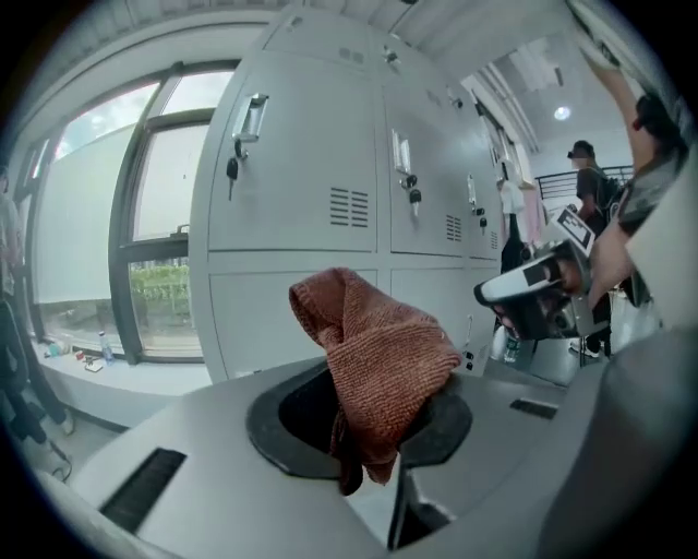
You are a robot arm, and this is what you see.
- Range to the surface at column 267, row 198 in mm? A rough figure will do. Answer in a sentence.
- That's 192 mm.
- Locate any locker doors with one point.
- column 296, row 165
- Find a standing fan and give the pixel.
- There isn't a standing fan in this view.
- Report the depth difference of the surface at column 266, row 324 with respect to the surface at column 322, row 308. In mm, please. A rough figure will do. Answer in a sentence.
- It's 111 mm farther away.
